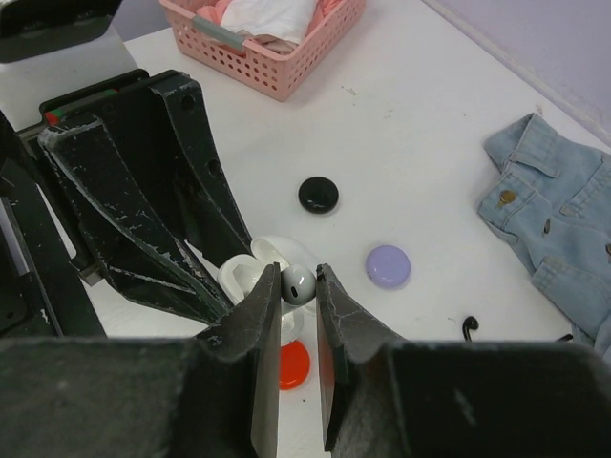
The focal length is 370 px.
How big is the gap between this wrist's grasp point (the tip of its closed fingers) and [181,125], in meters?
0.09

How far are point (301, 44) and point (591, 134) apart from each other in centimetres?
45.2

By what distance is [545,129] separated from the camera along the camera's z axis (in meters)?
0.51

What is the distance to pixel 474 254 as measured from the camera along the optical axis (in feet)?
1.45

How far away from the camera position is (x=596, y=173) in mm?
474

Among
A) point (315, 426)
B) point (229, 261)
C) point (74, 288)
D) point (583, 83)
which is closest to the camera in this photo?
point (229, 261)

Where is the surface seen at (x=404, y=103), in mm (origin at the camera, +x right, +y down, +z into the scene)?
(147, -189, 553)

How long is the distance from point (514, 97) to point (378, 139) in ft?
0.82

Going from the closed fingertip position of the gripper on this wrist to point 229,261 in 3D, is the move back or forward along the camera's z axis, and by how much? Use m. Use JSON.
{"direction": "forward", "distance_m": 0.023}

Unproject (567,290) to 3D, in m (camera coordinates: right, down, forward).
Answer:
(0.282, 0.065, 0.397)

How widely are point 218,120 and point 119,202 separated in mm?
385

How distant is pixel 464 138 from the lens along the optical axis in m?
0.53

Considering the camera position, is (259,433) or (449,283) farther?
(449,283)

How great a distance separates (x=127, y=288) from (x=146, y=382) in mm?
181

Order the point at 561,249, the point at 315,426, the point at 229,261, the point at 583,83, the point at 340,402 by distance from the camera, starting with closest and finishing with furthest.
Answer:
the point at 340,402 < the point at 229,261 < the point at 315,426 < the point at 561,249 < the point at 583,83

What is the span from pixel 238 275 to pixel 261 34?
0.41m

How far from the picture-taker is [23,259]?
0.40 m

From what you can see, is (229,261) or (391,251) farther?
(391,251)

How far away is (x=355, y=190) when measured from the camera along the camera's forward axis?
0.47 meters

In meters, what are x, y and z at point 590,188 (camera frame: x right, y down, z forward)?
(0.361, -0.053, 0.467)

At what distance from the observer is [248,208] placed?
1.465 feet

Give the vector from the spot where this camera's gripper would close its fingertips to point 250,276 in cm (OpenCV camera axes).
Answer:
(-2.4, 0.5, 2.5)

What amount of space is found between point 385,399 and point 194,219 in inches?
6.91

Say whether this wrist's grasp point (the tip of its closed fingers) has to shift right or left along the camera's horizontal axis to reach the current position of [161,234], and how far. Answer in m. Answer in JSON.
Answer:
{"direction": "left", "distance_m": 0.061}

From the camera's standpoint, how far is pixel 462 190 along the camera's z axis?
0.49 m

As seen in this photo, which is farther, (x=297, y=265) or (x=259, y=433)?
(x=297, y=265)

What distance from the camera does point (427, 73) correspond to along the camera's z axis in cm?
58.9
